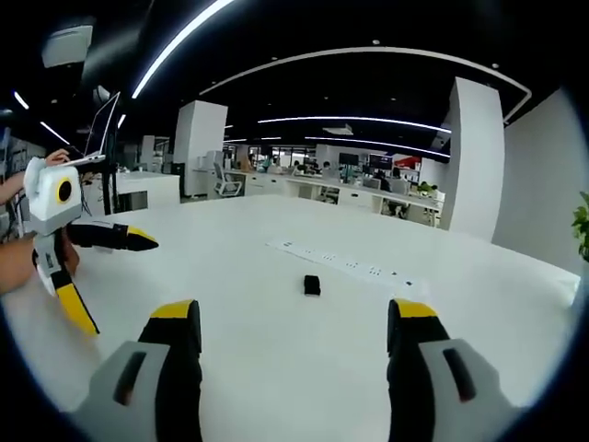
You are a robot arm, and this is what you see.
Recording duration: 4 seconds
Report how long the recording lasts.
The recording lasts 4 seconds.

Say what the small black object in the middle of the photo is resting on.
The small black object is resting on the white tabletop.

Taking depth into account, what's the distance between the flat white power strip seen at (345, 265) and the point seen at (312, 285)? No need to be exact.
10 centimeters

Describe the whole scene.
A wide-angle view looks across a white table in a large open office with a dark ceiling and bright strip lights. A small black object and a long white strip with dark marks lie on the table, and a second gripper with yellow-tipped fingers is held at the left. Desks, chairs and white pillars fill the background.

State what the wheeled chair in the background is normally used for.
Sitting at a desk.

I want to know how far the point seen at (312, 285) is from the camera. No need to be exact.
23 centimeters

